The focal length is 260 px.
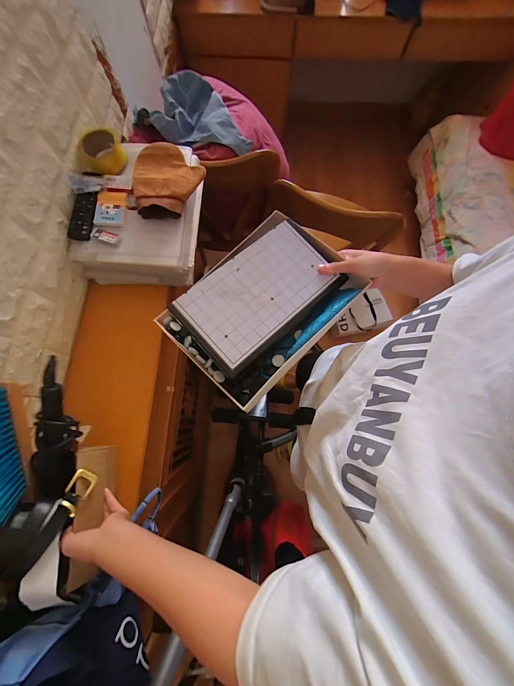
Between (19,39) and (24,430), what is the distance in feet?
2.226

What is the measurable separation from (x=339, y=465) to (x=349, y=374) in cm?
11.8

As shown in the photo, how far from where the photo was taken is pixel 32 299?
0.485 metres

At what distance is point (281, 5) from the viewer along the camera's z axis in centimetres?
111.3

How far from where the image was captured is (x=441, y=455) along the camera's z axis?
0.200 meters

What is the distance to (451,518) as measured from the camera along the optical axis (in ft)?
0.574

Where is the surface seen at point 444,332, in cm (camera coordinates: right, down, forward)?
(18.2, -1.1, 25.9)

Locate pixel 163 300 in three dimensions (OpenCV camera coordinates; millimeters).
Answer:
(-294, -134, 801)

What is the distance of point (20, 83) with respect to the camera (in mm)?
441

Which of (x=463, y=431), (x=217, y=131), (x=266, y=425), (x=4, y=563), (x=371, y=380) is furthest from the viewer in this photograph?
(x=266, y=425)

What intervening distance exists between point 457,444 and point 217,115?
1.002 metres

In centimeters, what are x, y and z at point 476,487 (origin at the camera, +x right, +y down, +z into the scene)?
(13.9, 9.1, 17.1)

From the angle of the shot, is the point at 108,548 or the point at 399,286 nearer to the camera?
the point at 108,548

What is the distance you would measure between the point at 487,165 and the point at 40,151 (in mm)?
1795

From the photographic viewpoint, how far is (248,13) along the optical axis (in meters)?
1.112

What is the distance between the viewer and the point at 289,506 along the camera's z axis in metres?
0.930

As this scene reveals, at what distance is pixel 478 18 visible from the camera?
1165 mm

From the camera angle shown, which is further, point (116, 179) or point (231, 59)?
point (231, 59)

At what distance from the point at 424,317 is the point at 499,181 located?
5.050 feet

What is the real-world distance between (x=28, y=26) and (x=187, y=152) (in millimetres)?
319

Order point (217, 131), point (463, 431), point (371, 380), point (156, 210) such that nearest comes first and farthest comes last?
1. point (463, 431)
2. point (371, 380)
3. point (156, 210)
4. point (217, 131)

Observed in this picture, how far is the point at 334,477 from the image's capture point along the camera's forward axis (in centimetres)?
29.2

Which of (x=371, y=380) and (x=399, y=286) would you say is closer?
(x=371, y=380)
